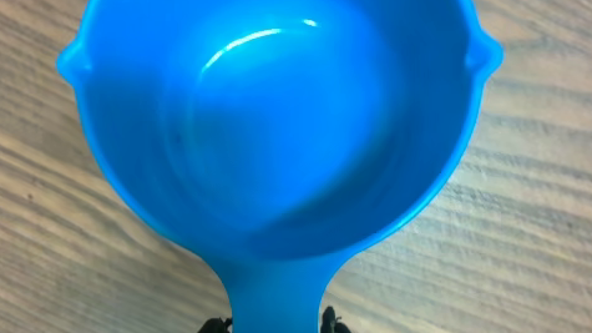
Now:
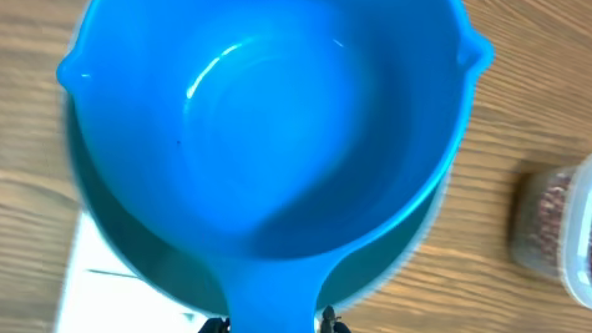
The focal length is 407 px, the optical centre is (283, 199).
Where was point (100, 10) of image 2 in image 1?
moved
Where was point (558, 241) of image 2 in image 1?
out of view
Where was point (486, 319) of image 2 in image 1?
out of view
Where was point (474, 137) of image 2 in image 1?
out of view
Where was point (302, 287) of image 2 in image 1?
moved
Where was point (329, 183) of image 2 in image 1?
moved
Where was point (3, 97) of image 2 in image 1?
[591, 290]
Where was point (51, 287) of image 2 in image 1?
out of view
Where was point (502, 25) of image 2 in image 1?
out of view
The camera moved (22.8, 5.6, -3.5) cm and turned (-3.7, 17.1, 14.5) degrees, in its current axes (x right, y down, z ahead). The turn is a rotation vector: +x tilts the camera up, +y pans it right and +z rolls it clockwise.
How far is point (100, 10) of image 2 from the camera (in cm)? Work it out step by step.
Match in image 1: it moved, so can't triangulate
Depth by eye ≈ 9.0 cm
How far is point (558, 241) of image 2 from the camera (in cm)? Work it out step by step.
Match in image 1: out of view, so can't triangulate
Depth by eye ≈ 28.6 cm
